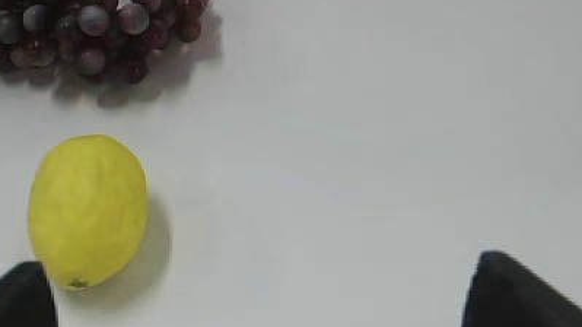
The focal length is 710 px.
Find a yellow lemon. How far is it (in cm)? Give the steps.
Pixel: (88, 200)
Opposite edges: (88, 136), (88, 286)
Size in pixels = 286 - 136 = 150 px
True size ~ 7.4 cm
Depth = focal length * true size / size in pixels = 710 * 7.4 / 150 = 35.0 cm
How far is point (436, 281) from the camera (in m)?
0.378
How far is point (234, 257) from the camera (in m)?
0.384
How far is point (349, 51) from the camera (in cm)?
48.3
